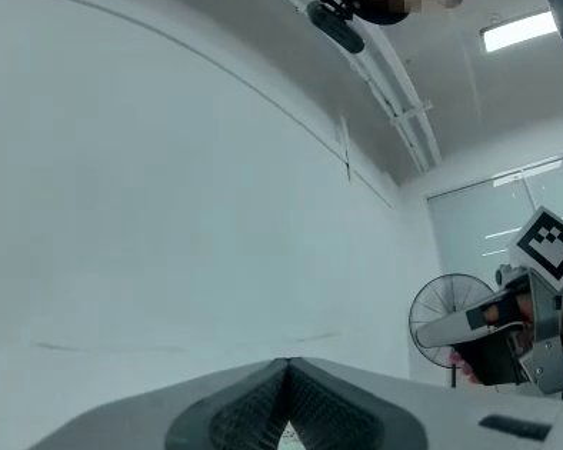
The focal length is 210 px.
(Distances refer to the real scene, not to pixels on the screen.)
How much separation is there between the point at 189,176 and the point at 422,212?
2415 millimetres

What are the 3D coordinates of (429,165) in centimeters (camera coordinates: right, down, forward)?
(169.0, -73.1, 219.4)

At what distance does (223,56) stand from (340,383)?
47.85 inches

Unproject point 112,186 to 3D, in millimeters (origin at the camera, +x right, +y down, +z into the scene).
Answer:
(-412, -105, 452)

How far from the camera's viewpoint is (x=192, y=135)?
65.8cm

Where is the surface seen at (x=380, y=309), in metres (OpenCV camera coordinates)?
(0.663, 0.548, 1.282)

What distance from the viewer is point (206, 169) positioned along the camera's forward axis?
2.189ft

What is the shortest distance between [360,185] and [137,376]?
64.55 inches

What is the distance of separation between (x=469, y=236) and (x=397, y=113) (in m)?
1.404

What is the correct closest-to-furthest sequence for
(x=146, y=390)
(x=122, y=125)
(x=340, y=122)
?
1. (x=146, y=390)
2. (x=122, y=125)
3. (x=340, y=122)

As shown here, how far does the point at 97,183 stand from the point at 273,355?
712 millimetres

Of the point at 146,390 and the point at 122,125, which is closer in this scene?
the point at 146,390

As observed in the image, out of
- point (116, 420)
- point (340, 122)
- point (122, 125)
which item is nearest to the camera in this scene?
point (116, 420)

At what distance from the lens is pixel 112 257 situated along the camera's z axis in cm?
41.5

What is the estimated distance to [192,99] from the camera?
2.270 feet

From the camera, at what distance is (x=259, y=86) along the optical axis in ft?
3.284

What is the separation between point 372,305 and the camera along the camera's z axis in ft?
3.967

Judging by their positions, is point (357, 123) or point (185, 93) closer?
point (185, 93)

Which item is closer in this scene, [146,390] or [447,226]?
[146,390]

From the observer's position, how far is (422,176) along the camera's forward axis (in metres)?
2.269

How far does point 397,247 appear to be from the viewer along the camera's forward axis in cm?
183.3

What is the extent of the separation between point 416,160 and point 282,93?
5.859 feet

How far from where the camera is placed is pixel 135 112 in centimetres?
53.4
